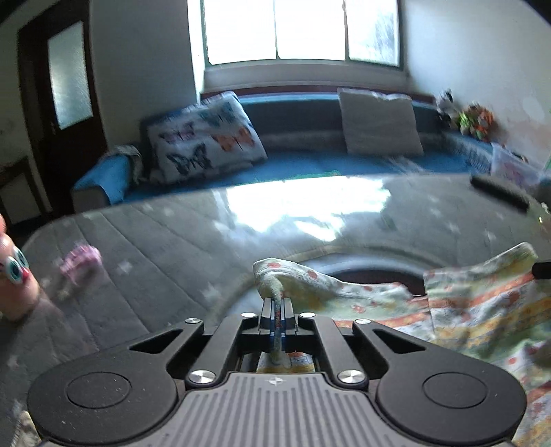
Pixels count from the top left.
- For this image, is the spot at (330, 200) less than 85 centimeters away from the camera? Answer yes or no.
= yes
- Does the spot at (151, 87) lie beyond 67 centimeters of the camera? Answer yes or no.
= yes
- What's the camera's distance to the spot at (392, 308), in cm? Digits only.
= 20.7
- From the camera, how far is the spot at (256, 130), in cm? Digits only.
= 154.6
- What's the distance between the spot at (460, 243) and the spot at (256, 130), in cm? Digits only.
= 150.6
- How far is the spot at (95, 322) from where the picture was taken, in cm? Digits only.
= 21.1
